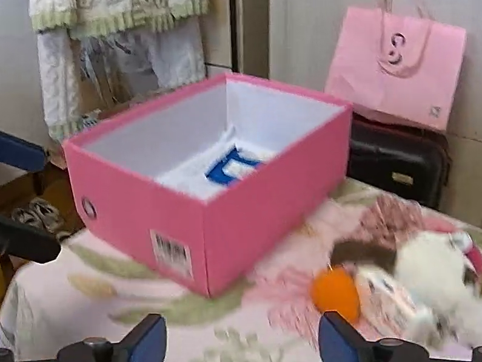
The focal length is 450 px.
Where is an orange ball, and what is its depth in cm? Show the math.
Pixel: (333, 290)
Edges: (313, 283), (359, 301)
Apparent size = √((359 − 313)² + (301 − 283)²) = 49 px
Physical size ≈ 4.4 cm
Distance from the camera = focal length × physical size ÷ apparent size = 450 × 4.4 ÷ 49 = 40.4 cm
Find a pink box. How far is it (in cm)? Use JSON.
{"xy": [309, 161], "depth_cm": 47.9}
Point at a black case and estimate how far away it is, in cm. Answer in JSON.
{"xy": [407, 161], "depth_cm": 97.5}
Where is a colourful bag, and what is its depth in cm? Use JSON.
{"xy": [397, 68], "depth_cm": 97.6}
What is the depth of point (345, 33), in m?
1.033
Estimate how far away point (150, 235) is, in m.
0.419
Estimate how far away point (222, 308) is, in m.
0.407
